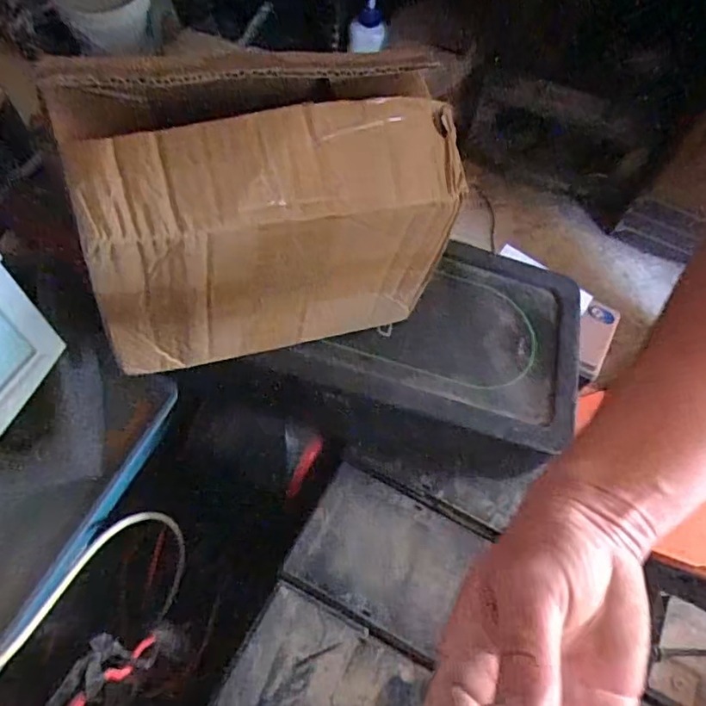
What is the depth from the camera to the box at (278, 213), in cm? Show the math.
Opposite edges: (64, 183), (466, 183)
Real size parallel to the image plane ≈ 23.8 cm
Size in the image = 466 - 64 = 402 px
Focal length ≈ 580 px
Depth = focal length * real size / size in the image = 580 * 23.8 / 402 = 34.3 cm
